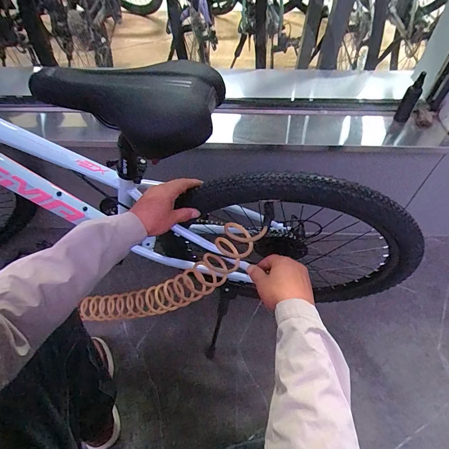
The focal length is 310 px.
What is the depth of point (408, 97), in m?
0.84
